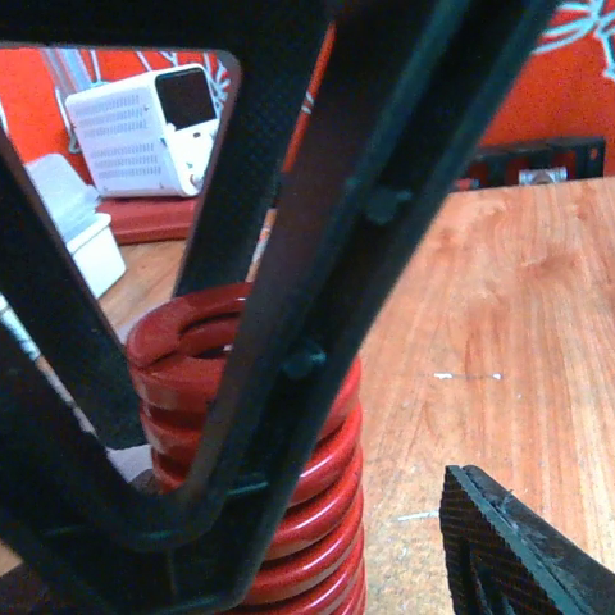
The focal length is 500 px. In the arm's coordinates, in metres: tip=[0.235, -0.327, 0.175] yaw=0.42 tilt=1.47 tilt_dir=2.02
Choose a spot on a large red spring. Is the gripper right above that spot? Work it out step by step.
Large red spring: at (311, 573)
Where the gripper would land: (308, 489)
Offset right in the image ~ 0.004 m
Offset up in the image ~ -0.024 m
Image right, in the arm's axes = (cos(yaw), sin(yaw)) = (cos(0.42), sin(0.42)) = (0.913, 0.408)
Image up, in the arm's axes = (-sin(yaw), cos(yaw)) = (-0.408, 0.913)
Move = offset right * image right + offset up * image up = 0.004 * (0.913, 0.408) + (-0.024) * (-0.408, 0.913) = (0.013, -0.020) m
Target = tip + move = (0.235, -0.327) + (0.013, -0.020) = (0.248, -0.347) m
Distance to move = sqrt(0.013**2 + (-0.020)**2) = 0.024 m
Lined up (within 0.02 m)? 0.024 >= 0.02, so no
